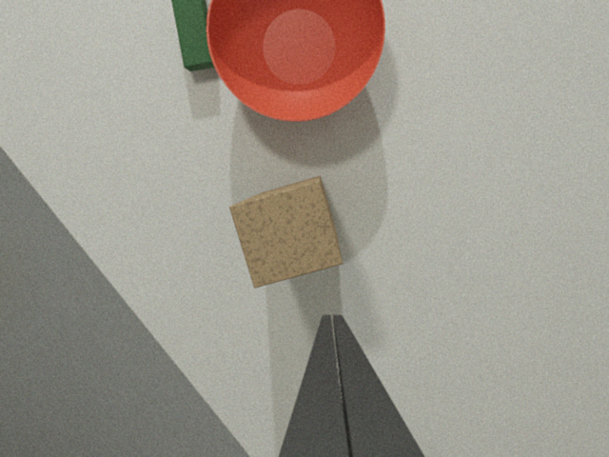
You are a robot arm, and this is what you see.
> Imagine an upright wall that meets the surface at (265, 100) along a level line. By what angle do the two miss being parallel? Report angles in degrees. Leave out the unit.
38
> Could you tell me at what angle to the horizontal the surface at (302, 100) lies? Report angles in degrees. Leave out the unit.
43
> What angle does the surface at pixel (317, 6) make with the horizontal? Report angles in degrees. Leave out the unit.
36
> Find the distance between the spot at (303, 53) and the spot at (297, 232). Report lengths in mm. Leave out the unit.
197
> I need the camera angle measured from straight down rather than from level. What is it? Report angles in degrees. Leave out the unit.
8
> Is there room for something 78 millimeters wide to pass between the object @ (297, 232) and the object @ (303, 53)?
no
